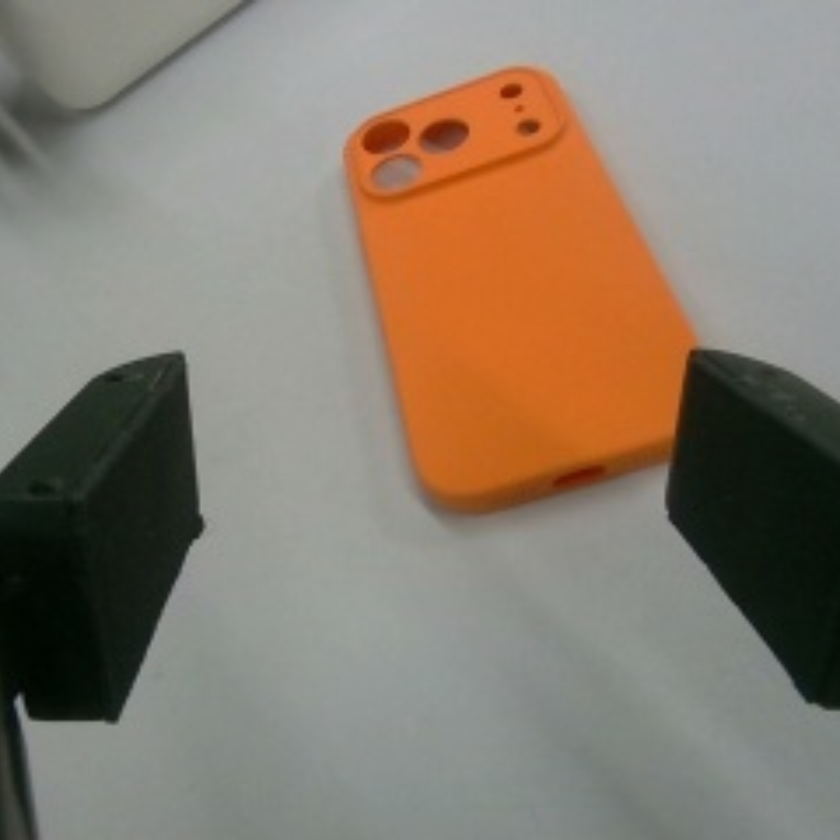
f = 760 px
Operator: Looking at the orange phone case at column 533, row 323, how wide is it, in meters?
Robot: 0.071 meters
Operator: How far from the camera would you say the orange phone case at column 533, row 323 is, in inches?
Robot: 7.6 inches
